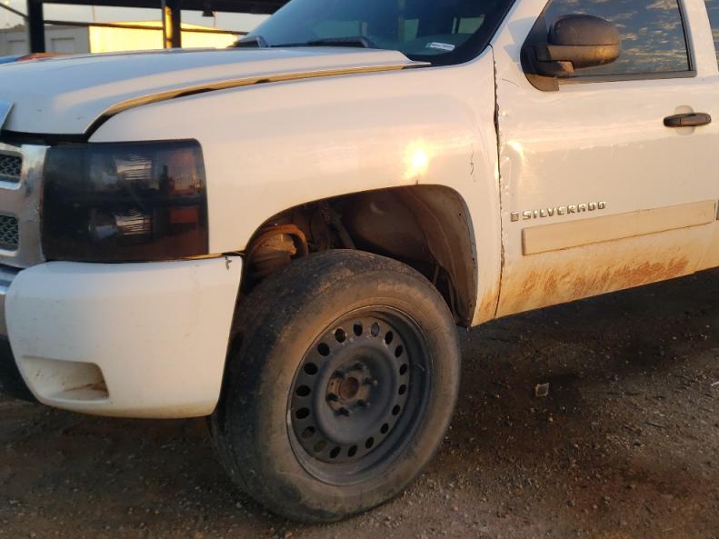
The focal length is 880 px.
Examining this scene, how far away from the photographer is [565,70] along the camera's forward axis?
306cm

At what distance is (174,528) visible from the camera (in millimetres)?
2918

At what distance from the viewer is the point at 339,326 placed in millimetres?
2803

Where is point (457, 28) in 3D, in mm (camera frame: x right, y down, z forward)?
(367, -900, 3253)

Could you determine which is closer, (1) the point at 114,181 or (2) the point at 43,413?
(1) the point at 114,181

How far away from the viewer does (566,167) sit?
3.22 metres

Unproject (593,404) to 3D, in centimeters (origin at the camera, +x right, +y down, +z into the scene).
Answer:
(105, 61, 389)

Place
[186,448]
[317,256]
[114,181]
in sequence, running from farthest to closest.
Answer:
1. [186,448]
2. [317,256]
3. [114,181]

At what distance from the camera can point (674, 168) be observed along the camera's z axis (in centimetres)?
358

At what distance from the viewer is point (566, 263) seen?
3359 millimetres

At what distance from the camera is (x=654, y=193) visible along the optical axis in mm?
3536

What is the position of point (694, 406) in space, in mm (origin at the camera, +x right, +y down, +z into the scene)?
(1499, 615, 3835)

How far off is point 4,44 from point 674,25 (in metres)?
45.6

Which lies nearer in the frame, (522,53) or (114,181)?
(114,181)

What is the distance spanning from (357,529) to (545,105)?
1.61 metres

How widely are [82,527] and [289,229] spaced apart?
117 cm

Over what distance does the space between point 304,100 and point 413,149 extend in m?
0.39

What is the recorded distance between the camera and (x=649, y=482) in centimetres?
314

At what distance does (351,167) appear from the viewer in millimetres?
2692

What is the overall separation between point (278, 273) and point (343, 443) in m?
0.59

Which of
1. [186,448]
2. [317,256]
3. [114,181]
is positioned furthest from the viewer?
[186,448]

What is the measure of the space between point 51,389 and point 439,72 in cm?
155

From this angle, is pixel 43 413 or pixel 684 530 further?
pixel 43 413
